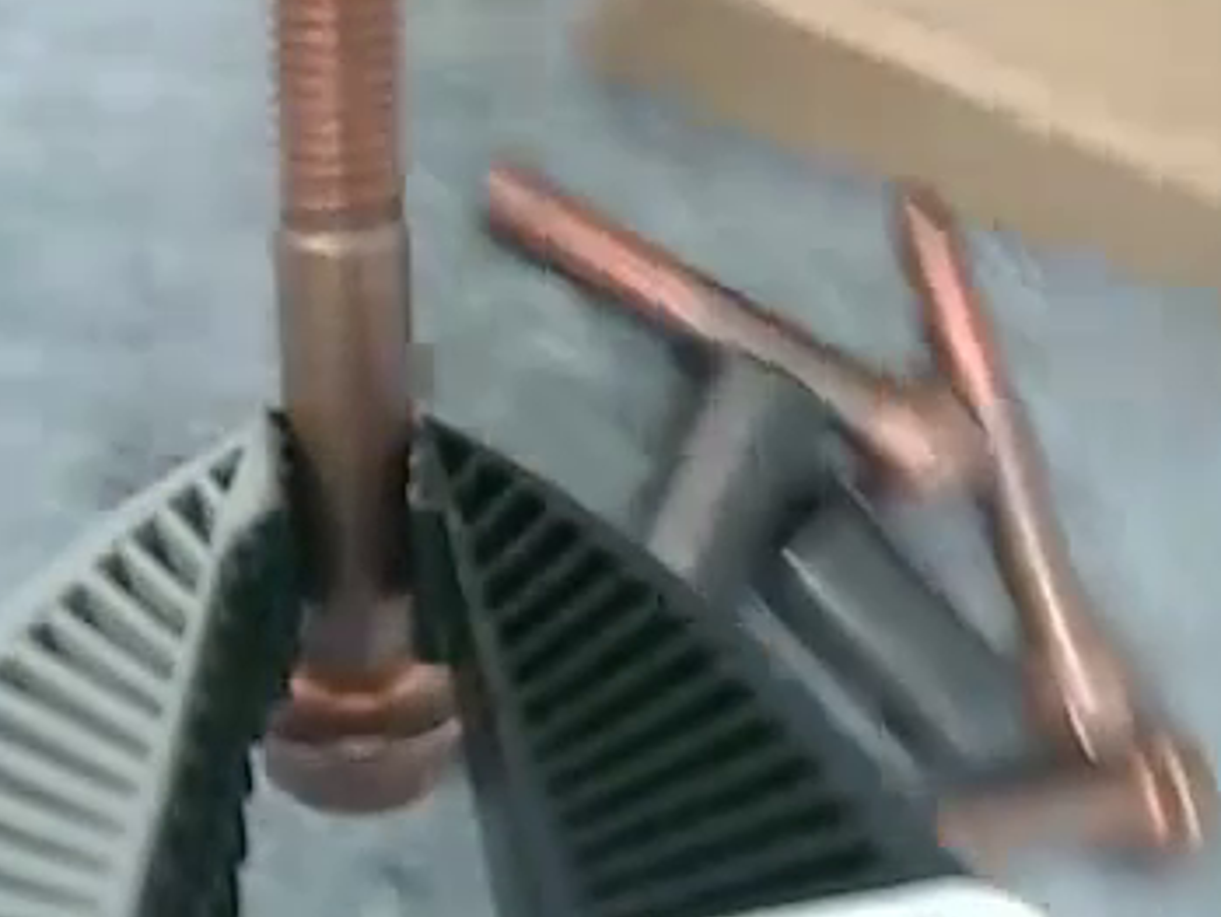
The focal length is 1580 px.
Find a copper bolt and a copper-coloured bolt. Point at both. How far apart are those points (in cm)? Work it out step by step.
Copper bolt: pixel (914, 428), depth ~ 19.1 cm
Copper-coloured bolt: pixel (1068, 656), depth ~ 19.4 cm
Gap in the image plane ~ 3.4 cm
Depth gap = 19.4 - 19.1 = 0.3 cm
Straight-line distance = sqrt(gap in the image plane**2 + depth gap**2) = sqrt(3.4**2 + 0.3**2) = 3.4 cm
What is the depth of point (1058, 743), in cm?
19.3
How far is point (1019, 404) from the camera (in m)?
0.201
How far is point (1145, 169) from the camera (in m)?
0.186
